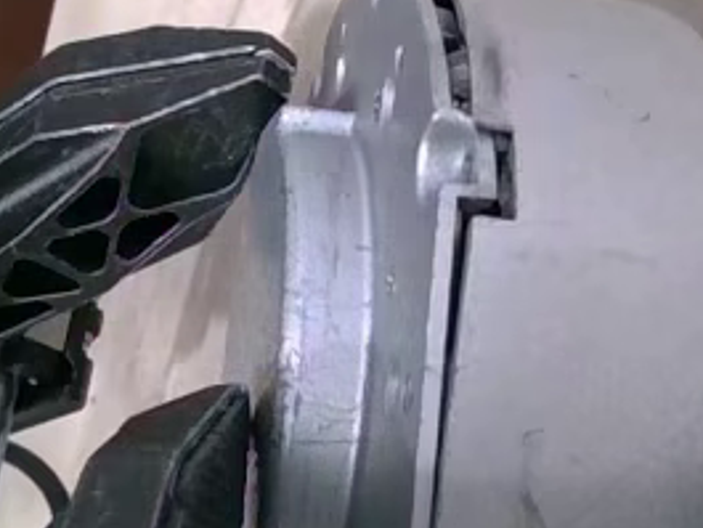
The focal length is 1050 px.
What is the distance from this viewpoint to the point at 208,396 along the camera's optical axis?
102mm

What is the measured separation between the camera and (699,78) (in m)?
0.09

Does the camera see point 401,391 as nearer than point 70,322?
Yes

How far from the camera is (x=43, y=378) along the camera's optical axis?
183 millimetres

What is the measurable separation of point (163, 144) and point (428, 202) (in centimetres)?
6.5

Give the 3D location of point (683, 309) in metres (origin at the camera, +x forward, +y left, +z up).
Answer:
(0.080, -0.026, -0.004)

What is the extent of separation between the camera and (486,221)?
0.08m

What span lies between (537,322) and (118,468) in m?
0.04

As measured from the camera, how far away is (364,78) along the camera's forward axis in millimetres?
112

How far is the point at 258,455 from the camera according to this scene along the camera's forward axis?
10.2cm

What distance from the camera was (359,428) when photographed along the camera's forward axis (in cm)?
9.2

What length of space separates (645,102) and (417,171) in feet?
0.07

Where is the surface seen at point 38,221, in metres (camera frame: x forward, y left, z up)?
(0.144, 0.043, 0.006)

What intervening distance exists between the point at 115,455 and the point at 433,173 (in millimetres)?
35

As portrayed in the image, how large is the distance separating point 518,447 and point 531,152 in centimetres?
2.3

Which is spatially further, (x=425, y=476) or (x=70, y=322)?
(x=70, y=322)

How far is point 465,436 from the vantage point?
0.08m

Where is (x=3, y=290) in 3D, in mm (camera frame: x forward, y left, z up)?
(156, 51, -4)

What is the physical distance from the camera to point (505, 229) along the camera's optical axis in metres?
0.08
